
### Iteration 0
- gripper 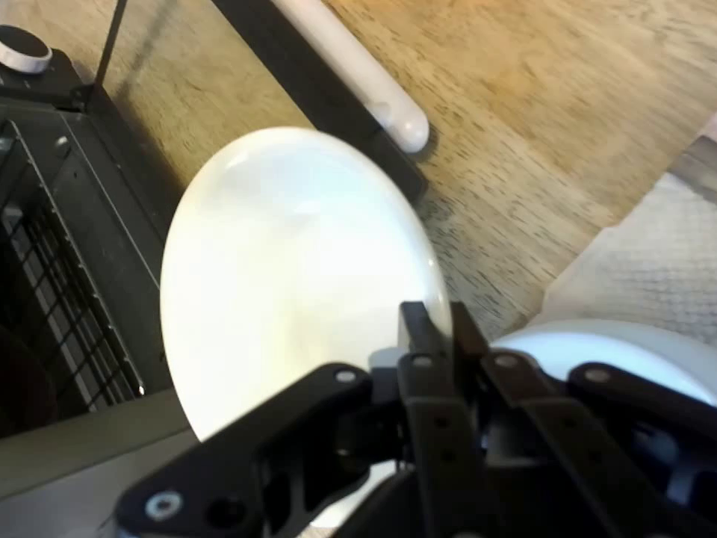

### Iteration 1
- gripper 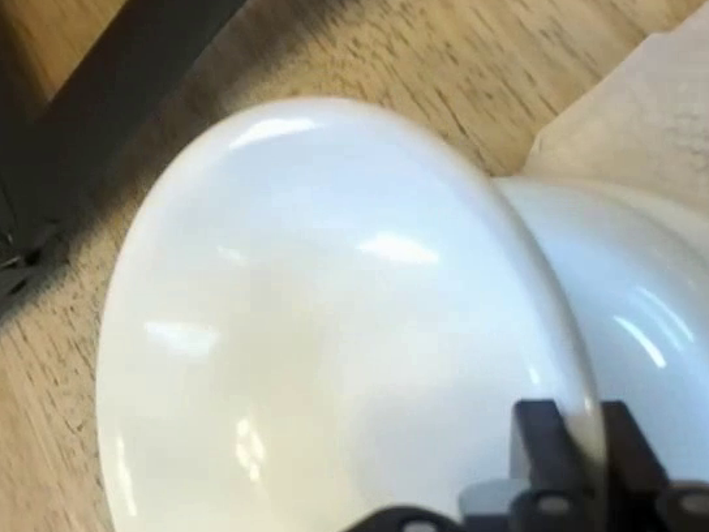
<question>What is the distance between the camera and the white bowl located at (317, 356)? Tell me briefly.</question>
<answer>Roughly 21.0 centimeters.</answer>
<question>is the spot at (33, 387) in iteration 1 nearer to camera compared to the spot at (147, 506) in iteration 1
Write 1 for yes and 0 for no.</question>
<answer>0</answer>
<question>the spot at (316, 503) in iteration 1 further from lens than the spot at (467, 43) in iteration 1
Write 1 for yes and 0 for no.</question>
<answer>0</answer>
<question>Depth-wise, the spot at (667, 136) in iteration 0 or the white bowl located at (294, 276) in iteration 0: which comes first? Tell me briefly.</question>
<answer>It looks like the white bowl located at (294, 276) in iteration 0 is nearer.</answer>
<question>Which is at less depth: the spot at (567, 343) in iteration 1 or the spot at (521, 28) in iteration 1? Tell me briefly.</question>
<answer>Closer: the spot at (567, 343) in iteration 1</answer>
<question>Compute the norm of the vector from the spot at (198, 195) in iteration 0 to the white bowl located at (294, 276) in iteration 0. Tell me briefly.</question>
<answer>I'd say 4.7 centimeters.</answer>
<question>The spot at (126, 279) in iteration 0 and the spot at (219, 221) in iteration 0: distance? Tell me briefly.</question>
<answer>Approximately 24.4 centimeters.</answer>
